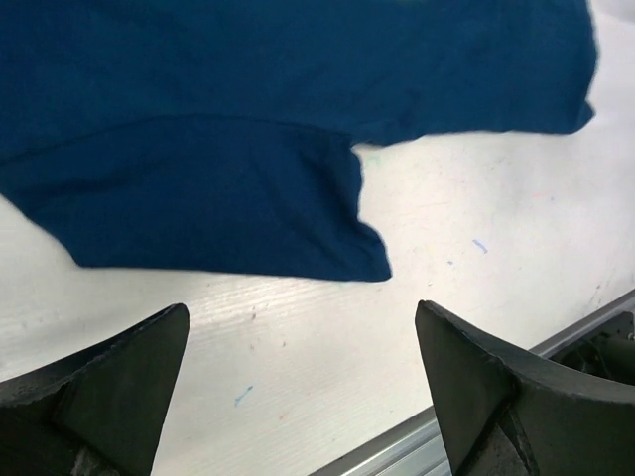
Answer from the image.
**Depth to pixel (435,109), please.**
12.9 in

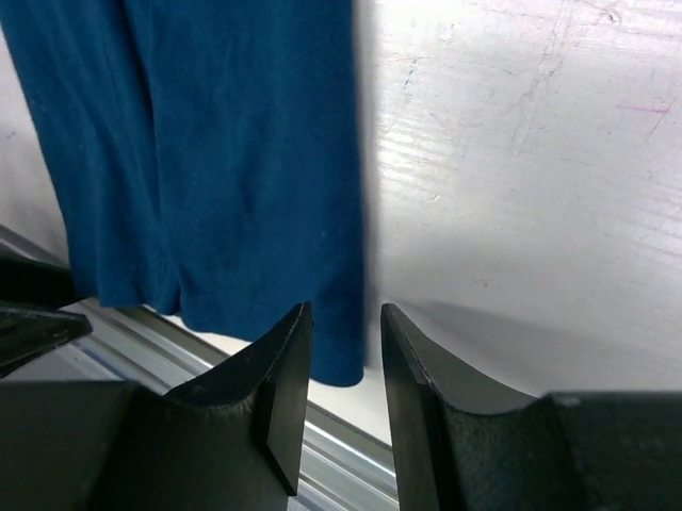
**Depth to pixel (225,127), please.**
6.6 in

